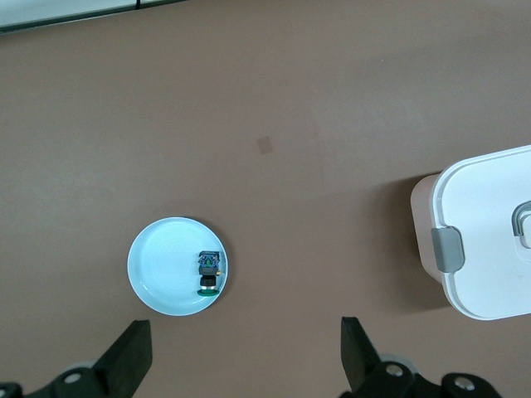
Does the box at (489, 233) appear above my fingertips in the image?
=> yes
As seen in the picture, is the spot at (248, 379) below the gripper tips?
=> yes
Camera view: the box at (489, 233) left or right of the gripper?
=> right
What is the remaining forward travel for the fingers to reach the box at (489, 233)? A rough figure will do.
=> 28 cm
